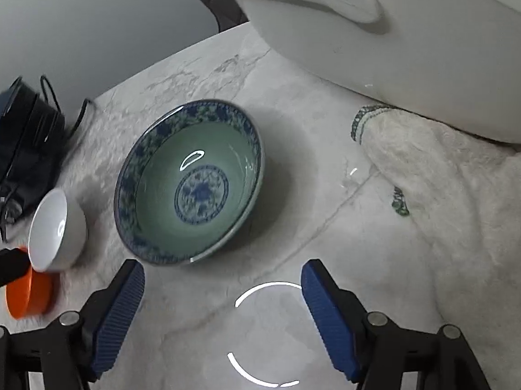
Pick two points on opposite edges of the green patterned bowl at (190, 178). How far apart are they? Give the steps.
True size ≈ 14.5 cm
Opposite edges: (129, 248), (249, 117)
Apparent size = √((249 − 129)² + (248 − 117)²) = 178 px
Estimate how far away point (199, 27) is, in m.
0.716
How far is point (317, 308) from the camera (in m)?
0.097
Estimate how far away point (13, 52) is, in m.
0.729
